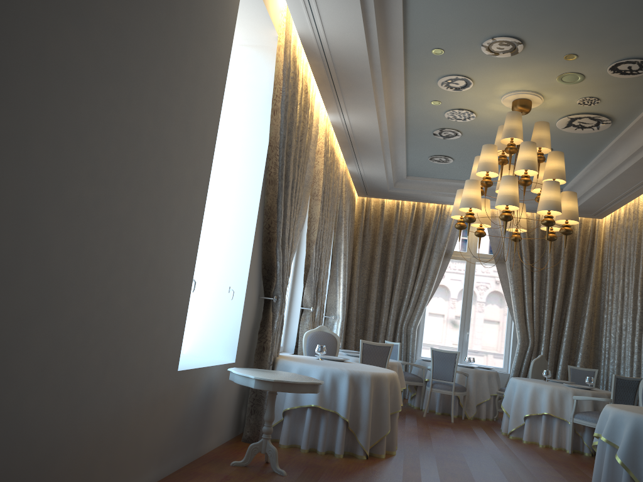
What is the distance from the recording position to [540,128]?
266 inches

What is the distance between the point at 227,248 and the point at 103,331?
2625 mm

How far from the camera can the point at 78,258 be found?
2730 mm

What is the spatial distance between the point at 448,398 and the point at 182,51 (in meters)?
7.84

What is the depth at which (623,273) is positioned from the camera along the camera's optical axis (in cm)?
1000

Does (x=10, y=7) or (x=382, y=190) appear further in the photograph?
(x=382, y=190)

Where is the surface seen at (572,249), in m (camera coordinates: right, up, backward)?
(5.14, -0.17, -11.38)

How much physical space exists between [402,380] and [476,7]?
5456mm

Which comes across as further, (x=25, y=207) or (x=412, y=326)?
(x=412, y=326)

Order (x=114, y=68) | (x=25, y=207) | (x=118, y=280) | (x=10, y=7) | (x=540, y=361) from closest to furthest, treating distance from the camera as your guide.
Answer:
1. (x=10, y=7)
2. (x=25, y=207)
3. (x=114, y=68)
4. (x=118, y=280)
5. (x=540, y=361)

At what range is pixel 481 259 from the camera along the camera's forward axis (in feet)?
38.8

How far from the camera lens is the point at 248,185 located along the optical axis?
5.68m

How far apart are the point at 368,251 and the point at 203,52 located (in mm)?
8456

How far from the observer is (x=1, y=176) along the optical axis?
2180mm

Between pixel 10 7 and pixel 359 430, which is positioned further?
pixel 359 430

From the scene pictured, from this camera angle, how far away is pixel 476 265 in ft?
59.5

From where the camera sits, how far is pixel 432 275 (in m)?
11.4

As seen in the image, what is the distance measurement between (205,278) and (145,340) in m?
2.08

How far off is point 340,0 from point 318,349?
3.67m

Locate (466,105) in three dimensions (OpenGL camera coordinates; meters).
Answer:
(1.91, 1.79, -7.32)

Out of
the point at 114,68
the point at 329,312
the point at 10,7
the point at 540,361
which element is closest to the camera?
the point at 10,7

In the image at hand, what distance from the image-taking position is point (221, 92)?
14.2 feet

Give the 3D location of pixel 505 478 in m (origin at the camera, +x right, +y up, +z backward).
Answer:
(1.79, -2.32, -5.44)
